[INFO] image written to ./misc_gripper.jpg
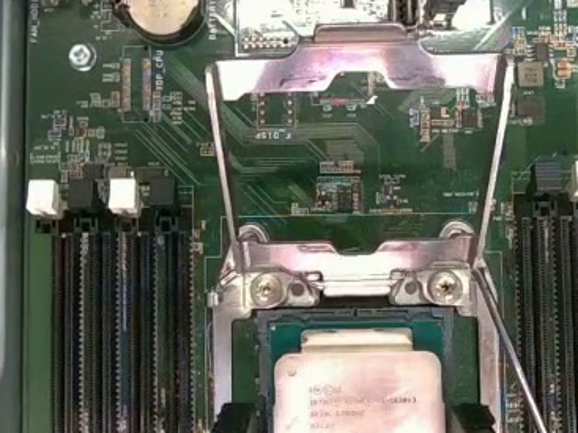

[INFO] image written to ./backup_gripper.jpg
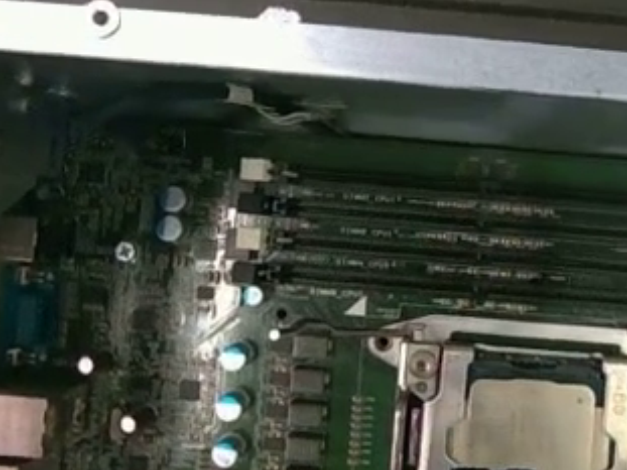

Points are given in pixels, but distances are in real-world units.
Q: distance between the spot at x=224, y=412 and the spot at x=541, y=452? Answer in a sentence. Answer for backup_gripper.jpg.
The straight-line distance between the spot at x=224, y=412 and the spot at x=541, y=452 is 96 mm.
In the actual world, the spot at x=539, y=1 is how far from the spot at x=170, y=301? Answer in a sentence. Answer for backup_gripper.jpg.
The distance separating the spot at x=539, y=1 and the spot at x=170, y=301 is roughly 184 mm.
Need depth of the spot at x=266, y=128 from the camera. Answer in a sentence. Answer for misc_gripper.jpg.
The spot at x=266, y=128 appears at a camera distance of 171 mm.
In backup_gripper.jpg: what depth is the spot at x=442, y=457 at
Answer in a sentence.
As far as I can tell, the spot at x=442, y=457 is 240 mm from the camera.
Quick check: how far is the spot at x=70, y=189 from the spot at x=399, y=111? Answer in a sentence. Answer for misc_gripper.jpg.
As the crow flies, the spot at x=70, y=189 to the spot at x=399, y=111 is 88 mm.
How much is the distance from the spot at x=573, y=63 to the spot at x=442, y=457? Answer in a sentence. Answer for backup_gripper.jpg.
The straight-line distance between the spot at x=573, y=63 and the spot at x=442, y=457 is 168 mm.
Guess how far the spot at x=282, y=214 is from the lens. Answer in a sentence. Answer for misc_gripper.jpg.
As far as I can tell, the spot at x=282, y=214 is 170 mm from the camera.
